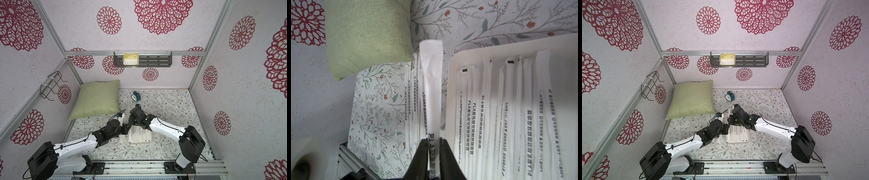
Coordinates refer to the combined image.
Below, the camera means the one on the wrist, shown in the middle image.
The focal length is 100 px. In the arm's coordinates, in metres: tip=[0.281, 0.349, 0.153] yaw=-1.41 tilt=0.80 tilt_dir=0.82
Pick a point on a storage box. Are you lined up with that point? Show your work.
Storage box: at (450, 65)
Spot straight below the gripper: (433, 145)
Gap right in the picture: about -0.022 m, ignoring height (the point only appears right of the landing spot because of the viewpoint)
Gap up in the picture: about 0.108 m
Picture right, in the arm's axes = (cos(yaw), sin(yaw)) = (cos(-1.41), sin(-1.41)) = (0.160, -0.987)
Picture up, in the arm's axes = (-sin(yaw), cos(yaw)) = (0.987, 0.160)
Move = gap right * picture right + gap up * picture up = -0.022 * (0.160, -0.987) + 0.108 * (0.987, 0.160) = (0.103, 0.039) m
Target = tip + move = (0.281, 0.349) + (0.103, 0.039) = (0.384, 0.388) m
Distance to move = sqrt(0.103^2 + 0.039^2) = 0.110 m
Lined up (within 0.02 m)? 0.110 >= 0.02, so no
